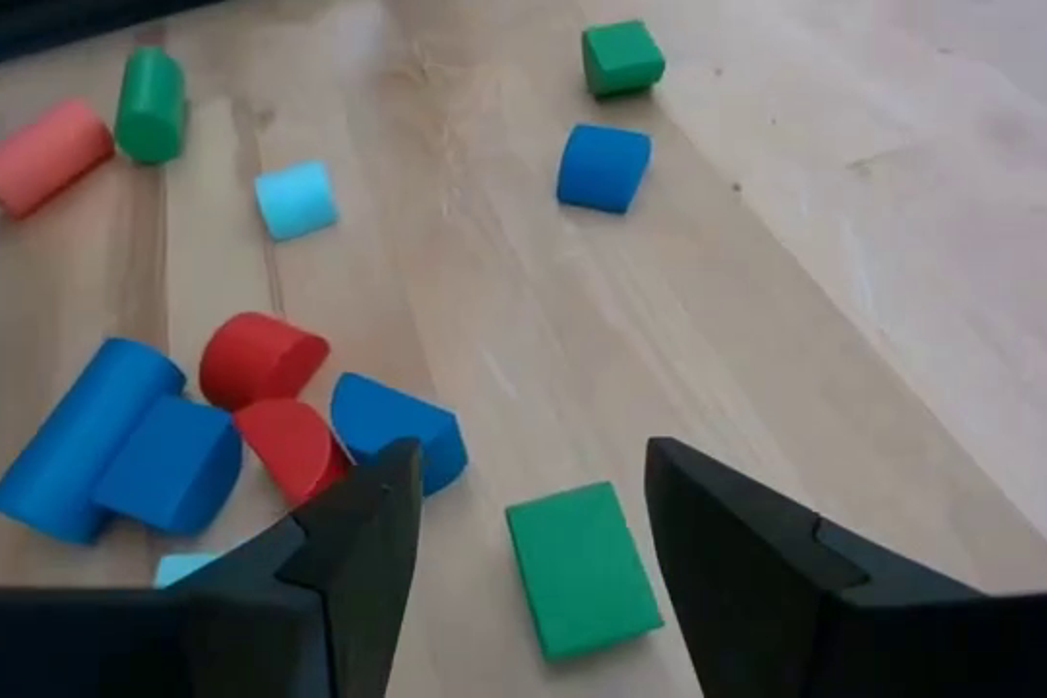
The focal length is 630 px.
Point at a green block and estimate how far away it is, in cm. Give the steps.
Location: (582, 569)
Edge pixels: (560, 493), (605, 648)
Size in pixels = √((605 − 560)² + (648 − 493)²) = 161 px
Physical size ≈ 3.8 cm
Depth = focal length × physical size / size in pixels = 630 × 3.8 / 161 = 14.9 cm
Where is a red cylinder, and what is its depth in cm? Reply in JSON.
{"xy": [35, 158], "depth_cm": 29.8}
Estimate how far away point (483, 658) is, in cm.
16.6
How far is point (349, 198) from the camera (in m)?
0.28
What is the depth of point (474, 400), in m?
0.21
